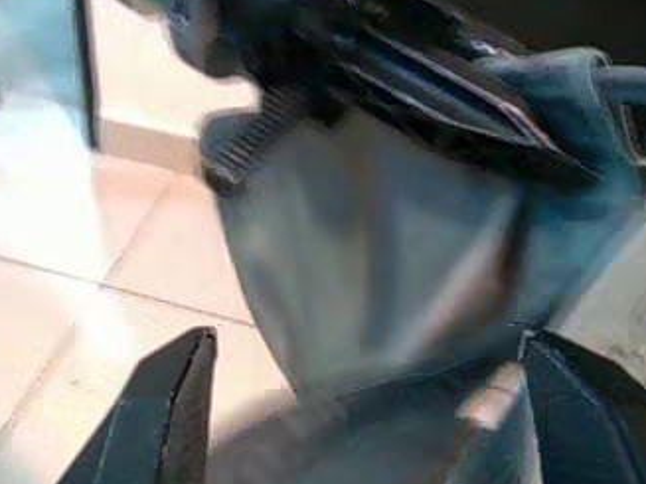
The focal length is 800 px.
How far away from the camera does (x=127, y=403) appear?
88mm

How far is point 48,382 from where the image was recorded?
94.7cm

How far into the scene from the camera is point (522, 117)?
17.8cm

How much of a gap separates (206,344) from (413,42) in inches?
4.23

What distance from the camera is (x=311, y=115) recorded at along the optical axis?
202 millimetres

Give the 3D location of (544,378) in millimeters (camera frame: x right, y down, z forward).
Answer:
(29, 18, 105)

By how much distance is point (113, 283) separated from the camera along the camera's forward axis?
1.023 m

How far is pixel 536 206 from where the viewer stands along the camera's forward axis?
0.186 m

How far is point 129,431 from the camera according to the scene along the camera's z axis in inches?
3.30

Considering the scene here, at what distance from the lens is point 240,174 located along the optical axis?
0.190 meters

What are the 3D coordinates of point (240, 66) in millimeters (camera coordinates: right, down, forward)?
(-22, -46, 210)

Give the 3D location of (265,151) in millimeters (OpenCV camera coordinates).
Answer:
(-14, -22, 196)

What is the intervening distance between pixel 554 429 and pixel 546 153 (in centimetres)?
9.0

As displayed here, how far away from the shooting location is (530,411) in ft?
0.359
